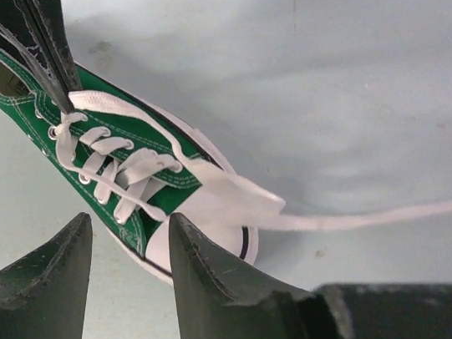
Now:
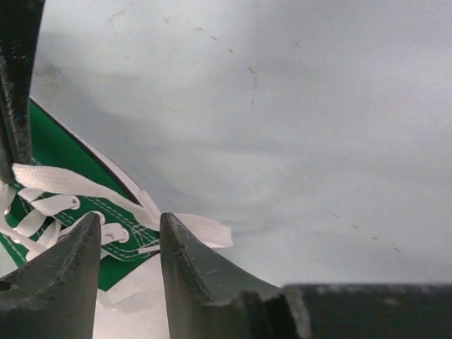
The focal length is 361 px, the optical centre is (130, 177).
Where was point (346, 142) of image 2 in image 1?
[411, 36]
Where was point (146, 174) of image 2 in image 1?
[198, 116]
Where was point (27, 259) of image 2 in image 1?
[94, 194]
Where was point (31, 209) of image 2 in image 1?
[91, 152]
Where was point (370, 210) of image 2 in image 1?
out of view
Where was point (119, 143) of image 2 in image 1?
[169, 93]
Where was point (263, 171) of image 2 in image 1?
[317, 88]
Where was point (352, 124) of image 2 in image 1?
[417, 15]
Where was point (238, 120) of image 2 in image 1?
[281, 45]
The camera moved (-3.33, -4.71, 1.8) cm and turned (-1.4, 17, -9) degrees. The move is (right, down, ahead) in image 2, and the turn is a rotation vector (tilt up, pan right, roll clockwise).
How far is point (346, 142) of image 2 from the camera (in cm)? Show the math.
In image 1: (411, 36)
Lens distortion: too large to triangulate
Depth by eye ≈ 24.8 cm
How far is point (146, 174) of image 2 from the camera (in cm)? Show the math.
In image 1: (198, 116)
Lens distortion: small
Corrected for the turn = (198, 116) rotated by (1.4, -17, 9) degrees = (100, 111)
Disparity in y = 111 - 174 = -63 px
Pixels from centre = 111 - 177 = -66 px
Depth = (focal length * move down - pixels from centre * move ahead) / disparity = (361 * (-4.71) - (-66) * 1.8) / (-63) = (-1700.31 - (-118.8)) / (-63) = -1581.51 / (-63) = 25.1 cm
